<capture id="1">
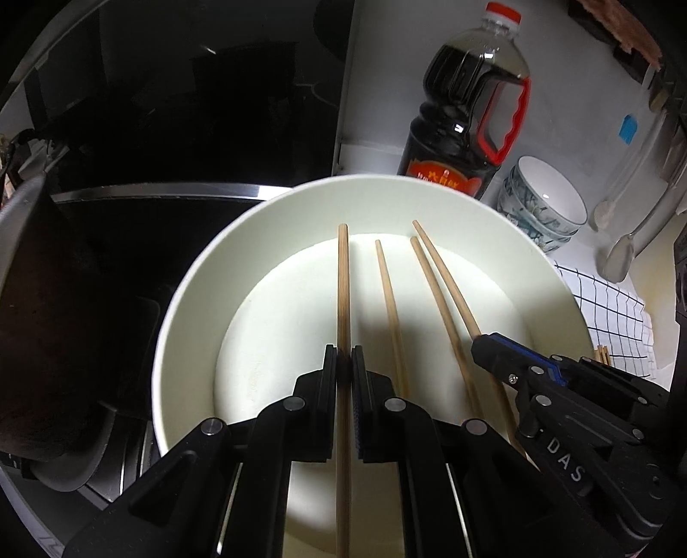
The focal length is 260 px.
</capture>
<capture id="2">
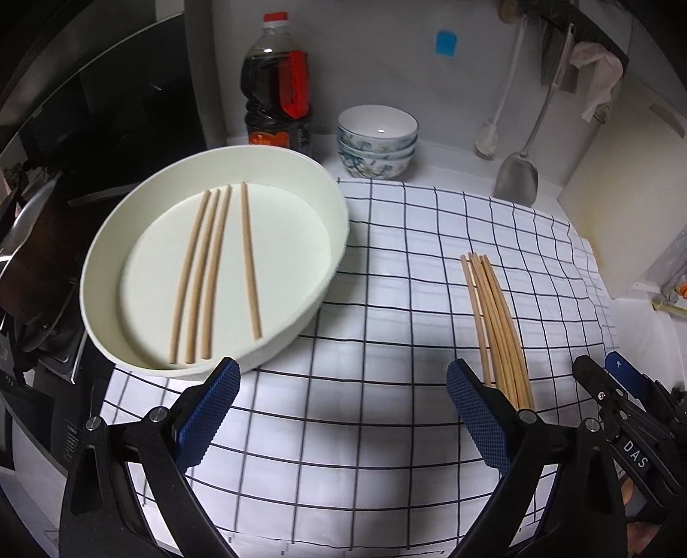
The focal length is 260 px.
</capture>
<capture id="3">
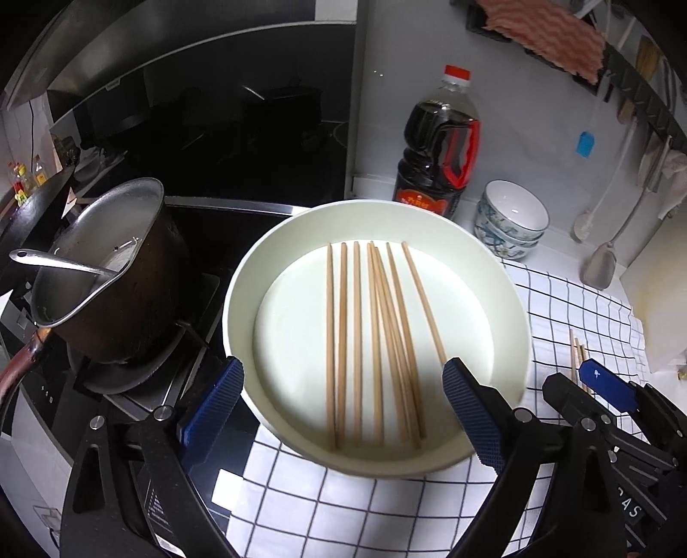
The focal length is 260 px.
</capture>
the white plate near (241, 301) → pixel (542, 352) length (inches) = 15.1
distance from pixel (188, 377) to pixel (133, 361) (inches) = 2.6
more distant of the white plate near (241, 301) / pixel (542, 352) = pixel (542, 352)
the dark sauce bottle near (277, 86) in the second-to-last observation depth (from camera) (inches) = 10.1
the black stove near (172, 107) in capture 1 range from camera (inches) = 7.4
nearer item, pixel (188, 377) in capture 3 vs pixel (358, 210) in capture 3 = pixel (188, 377) in capture 3
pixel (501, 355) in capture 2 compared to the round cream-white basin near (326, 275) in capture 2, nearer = round cream-white basin near (326, 275) in capture 2
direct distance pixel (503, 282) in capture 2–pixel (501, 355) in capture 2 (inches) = 4.2
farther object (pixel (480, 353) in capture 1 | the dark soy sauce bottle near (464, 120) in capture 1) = dark soy sauce bottle near (464, 120) in capture 1
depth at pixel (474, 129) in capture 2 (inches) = 14.6
